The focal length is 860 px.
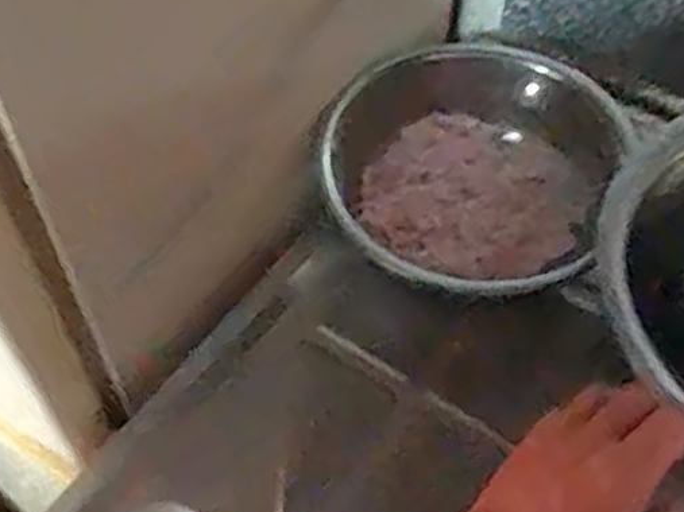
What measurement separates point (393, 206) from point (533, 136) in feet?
0.456

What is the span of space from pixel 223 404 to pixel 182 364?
0.148 feet

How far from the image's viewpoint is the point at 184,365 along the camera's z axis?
0.634 meters

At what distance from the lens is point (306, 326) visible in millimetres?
643

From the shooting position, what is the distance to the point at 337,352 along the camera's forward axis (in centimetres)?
63.9

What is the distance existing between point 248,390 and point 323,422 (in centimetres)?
5.9

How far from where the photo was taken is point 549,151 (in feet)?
2.395

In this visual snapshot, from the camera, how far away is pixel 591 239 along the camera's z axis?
613 mm

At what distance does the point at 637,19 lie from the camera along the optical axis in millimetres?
745

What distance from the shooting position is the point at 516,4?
0.809m

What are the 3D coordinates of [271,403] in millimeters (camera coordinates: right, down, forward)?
(-53, 110, 621)

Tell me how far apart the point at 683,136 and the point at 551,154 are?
0.370 feet

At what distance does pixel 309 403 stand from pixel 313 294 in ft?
0.275

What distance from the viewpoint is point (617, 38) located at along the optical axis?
0.764 meters

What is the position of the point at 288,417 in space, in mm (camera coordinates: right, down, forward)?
(-41, 119, 617)

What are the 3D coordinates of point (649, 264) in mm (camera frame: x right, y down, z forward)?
(223, 9, 648)

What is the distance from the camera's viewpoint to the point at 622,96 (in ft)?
2.581
